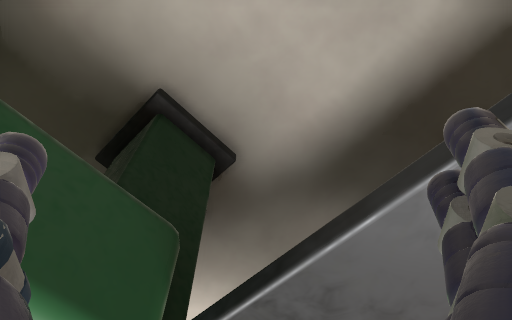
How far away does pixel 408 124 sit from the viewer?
52.06 inches

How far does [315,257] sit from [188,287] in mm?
393

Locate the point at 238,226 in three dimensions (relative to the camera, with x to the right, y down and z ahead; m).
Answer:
(-0.072, 0.272, 1.540)

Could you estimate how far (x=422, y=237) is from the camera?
511 millimetres

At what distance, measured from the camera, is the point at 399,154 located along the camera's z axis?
1.380 meters

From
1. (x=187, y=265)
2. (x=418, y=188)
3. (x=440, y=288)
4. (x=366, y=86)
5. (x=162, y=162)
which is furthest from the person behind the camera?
(x=366, y=86)

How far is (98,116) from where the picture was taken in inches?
51.29

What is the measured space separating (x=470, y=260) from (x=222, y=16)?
3.869 ft

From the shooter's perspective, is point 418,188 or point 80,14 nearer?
point 418,188

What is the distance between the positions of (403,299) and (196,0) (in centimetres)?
97.0

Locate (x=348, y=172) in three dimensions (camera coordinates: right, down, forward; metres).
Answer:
(0.348, 0.047, 1.417)

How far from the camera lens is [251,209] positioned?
1.498 m

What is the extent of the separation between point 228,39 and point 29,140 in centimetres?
112.1

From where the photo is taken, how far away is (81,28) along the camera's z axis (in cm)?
116.1

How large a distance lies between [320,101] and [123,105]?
2.204 feet

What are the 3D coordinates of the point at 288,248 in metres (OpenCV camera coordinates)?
(0.138, 0.376, 1.598)

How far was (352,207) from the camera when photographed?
0.532 m

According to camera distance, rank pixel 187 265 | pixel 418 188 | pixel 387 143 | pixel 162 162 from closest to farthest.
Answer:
pixel 418 188, pixel 187 265, pixel 162 162, pixel 387 143

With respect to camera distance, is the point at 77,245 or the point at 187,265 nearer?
the point at 77,245

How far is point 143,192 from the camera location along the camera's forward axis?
2.981ft

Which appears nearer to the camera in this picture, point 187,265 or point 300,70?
point 187,265

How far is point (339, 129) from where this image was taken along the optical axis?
1331 millimetres

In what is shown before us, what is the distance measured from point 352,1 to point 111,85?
811mm
